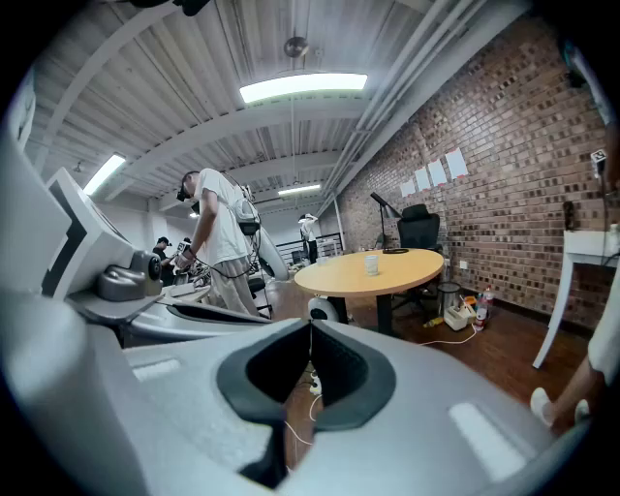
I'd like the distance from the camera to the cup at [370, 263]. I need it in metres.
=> That's 0.690 m.
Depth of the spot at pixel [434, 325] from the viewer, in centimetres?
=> 101.1 cm.
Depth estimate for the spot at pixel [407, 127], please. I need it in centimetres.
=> Close to 152.5 cm.
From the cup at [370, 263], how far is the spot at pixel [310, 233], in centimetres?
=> Straight line: 355.0 cm.
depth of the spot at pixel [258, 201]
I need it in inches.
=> I'd estimate 185.6 in.
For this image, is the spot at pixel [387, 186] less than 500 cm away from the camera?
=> yes
